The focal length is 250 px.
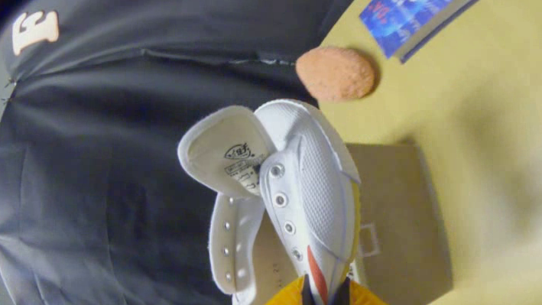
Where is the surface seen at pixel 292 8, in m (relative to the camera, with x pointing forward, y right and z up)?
(0.599, 0.029, 0.470)

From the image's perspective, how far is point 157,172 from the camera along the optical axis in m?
0.62

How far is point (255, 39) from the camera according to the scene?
70.6cm

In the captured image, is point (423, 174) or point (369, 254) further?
point (423, 174)

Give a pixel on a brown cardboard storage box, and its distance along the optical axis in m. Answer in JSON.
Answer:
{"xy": [401, 224], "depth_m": 0.258}

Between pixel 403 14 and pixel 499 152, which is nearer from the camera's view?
pixel 499 152

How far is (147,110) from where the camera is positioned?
677 millimetres

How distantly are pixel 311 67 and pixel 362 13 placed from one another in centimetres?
16.9

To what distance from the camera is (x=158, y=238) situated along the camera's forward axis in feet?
1.81

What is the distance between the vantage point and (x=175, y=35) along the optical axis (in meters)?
0.65

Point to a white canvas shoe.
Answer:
(309,196)

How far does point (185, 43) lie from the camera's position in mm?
683

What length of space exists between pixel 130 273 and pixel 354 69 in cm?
70.9

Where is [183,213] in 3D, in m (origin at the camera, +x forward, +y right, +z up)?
(0.597, -0.229, -0.167)

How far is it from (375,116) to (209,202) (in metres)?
0.46

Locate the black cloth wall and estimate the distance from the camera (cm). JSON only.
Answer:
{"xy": [124, 154], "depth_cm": 62.0}

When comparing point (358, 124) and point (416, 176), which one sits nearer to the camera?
point (416, 176)

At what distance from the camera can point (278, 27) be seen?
0.67 metres

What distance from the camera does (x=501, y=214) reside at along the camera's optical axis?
196 millimetres

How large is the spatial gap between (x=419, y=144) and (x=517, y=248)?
0.755 feet
